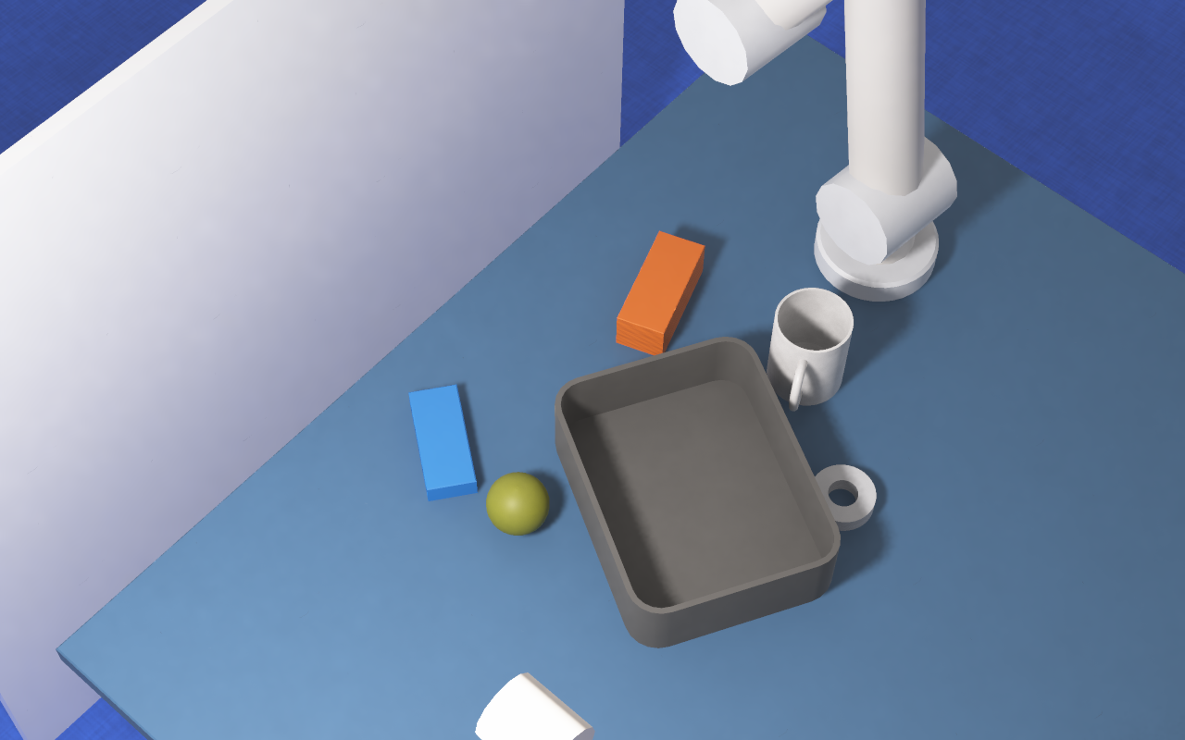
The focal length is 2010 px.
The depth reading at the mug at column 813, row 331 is 7.3 feet.
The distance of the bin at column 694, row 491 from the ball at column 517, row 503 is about 0.7 feet.
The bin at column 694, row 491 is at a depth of 7.0 feet.
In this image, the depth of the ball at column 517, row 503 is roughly 6.8 feet.
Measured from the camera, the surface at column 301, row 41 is 7.2 feet away.
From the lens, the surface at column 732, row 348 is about 7.1 feet away.
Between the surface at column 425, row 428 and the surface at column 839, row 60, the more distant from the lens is the surface at column 839, row 60.
